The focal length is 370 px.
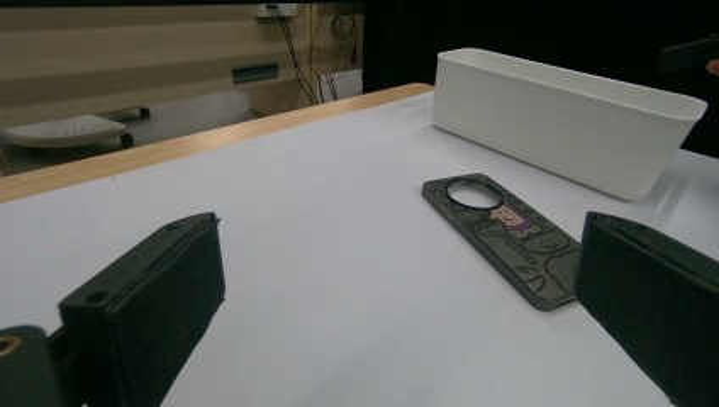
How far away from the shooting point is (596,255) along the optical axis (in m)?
0.08

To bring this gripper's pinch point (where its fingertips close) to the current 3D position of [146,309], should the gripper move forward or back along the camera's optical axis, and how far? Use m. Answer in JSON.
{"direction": "back", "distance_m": 0.054}

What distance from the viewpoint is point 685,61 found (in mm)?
395

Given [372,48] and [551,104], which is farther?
[372,48]

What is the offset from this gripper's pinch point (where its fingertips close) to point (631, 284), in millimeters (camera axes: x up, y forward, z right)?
(-8, -42, 44)

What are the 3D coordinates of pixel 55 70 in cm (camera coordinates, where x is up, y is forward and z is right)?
(40.1, 109.6, -91.5)

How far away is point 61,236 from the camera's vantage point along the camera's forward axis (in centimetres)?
28.1

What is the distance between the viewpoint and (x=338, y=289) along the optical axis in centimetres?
25.4

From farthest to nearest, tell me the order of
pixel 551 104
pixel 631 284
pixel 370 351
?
pixel 551 104 → pixel 370 351 → pixel 631 284

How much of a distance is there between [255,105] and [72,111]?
103.9 centimetres

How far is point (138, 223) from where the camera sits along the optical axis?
0.30m

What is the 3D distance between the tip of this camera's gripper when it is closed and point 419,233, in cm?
20.4

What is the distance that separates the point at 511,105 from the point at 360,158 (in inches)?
7.12

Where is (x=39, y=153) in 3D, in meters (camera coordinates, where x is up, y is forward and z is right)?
(0.215, 1.559, -1.368)

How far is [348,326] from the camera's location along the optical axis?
22.9cm

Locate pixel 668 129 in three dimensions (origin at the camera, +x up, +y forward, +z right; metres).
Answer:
(0.066, 0.327, 0.277)

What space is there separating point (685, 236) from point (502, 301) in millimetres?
216

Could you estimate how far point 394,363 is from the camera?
0.21m

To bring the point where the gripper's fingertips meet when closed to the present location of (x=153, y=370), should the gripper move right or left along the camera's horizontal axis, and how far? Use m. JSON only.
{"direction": "left", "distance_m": 0.044}

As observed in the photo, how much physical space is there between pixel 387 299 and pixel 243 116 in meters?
2.02

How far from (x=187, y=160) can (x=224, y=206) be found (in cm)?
10.3

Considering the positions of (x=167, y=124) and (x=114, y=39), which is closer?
(x=114, y=39)

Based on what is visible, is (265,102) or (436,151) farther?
(265,102)

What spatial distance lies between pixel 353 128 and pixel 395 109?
0.348 ft

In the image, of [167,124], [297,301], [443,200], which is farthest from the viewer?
[167,124]

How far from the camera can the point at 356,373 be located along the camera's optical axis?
0.20 m

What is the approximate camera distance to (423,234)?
0.31 meters
